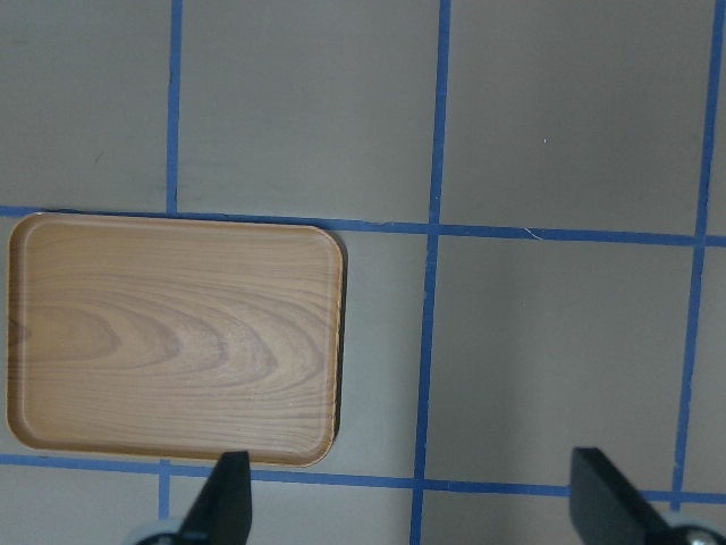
Input: If the hand keeps moving straight where it points, how far until the fingertips are level with the tray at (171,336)? Give it in centimeters. Just the number.
Output: 33.3
Input: Must the end effector translate rightward to align with the tray?
Output: No
